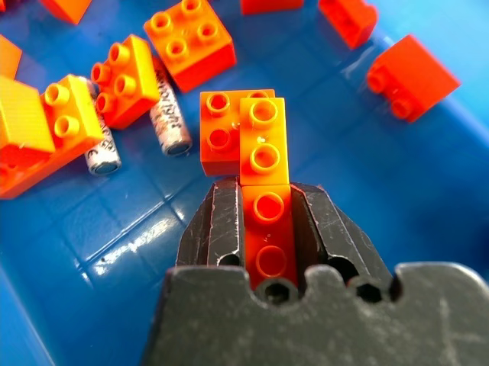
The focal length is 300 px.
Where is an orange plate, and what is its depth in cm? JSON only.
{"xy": [219, 106], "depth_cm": 12.2}
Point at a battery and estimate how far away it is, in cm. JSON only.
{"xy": [165, 113], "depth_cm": 13.5}
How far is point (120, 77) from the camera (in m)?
0.129
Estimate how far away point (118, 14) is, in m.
0.165
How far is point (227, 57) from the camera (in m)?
0.143
